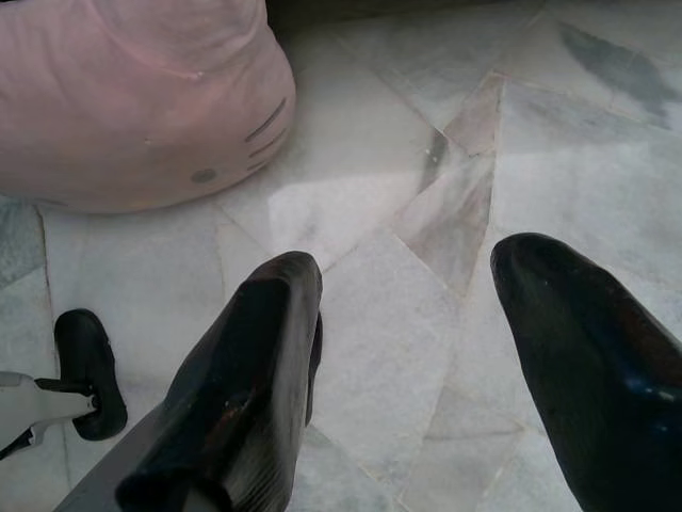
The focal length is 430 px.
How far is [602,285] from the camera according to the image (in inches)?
2.82

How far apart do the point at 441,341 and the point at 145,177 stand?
1.504 ft

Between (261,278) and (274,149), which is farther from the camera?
(274,149)

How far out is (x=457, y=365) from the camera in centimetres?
64.2

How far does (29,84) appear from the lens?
0.376 m

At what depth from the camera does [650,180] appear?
0.671m

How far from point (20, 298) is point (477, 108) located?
2.476 feet

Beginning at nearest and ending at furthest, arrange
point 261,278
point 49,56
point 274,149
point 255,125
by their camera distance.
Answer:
point 261,278 < point 49,56 < point 255,125 < point 274,149

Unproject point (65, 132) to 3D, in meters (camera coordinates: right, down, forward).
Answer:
(-0.259, -0.109, 0.410)

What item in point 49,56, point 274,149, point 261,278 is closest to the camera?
point 261,278

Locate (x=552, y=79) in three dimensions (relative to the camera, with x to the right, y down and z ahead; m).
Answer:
(0.333, -0.265, 0.679)

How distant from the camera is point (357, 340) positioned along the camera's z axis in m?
0.641

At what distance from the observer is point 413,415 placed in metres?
0.636

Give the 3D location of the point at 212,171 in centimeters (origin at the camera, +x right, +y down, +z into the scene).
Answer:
(-16.2, -9.9, 55.3)

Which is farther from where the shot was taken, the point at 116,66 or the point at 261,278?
the point at 116,66

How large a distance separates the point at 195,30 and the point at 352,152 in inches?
12.77

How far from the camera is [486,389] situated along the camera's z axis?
64.0 cm

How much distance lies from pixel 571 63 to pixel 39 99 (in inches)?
28.14

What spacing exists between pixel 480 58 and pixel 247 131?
0.402 metres

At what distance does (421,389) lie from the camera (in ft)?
2.095

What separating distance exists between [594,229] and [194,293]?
616 mm

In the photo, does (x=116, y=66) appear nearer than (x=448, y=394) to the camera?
Yes

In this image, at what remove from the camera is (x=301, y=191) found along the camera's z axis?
2.153ft
